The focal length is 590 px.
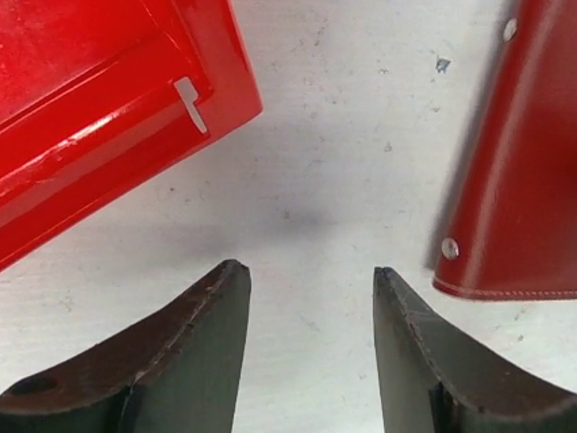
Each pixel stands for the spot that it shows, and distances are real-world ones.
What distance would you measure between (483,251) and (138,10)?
0.132 m

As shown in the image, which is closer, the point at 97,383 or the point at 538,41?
the point at 97,383

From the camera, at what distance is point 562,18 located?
0.174 meters

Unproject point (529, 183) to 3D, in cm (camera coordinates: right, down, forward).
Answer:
(8.1, -1.1, 19.1)

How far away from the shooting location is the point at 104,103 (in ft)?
0.422

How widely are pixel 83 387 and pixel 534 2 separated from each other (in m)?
0.166

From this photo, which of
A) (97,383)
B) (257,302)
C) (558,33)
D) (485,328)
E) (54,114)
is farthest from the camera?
(485,328)

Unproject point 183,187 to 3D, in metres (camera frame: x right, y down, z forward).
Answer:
(-0.031, -0.009, 0.179)

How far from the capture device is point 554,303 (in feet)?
0.778

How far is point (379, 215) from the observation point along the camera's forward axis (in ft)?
0.655

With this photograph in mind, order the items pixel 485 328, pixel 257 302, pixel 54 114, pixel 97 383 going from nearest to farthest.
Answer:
1. pixel 97 383
2. pixel 54 114
3. pixel 257 302
4. pixel 485 328

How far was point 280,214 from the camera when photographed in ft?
0.625

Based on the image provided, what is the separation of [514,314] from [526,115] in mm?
90

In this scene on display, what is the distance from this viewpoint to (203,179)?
18.0 centimetres

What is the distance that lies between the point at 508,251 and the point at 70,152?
0.477ft

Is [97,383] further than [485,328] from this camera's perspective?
No

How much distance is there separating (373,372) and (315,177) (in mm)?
85

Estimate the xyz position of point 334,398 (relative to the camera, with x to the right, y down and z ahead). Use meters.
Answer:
(0.018, 0.070, 0.225)

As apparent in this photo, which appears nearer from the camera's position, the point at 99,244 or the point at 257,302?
the point at 99,244

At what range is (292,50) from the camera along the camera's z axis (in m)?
0.172

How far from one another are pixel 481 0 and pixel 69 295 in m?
0.158

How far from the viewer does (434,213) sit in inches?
8.08

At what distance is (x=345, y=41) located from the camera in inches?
6.85
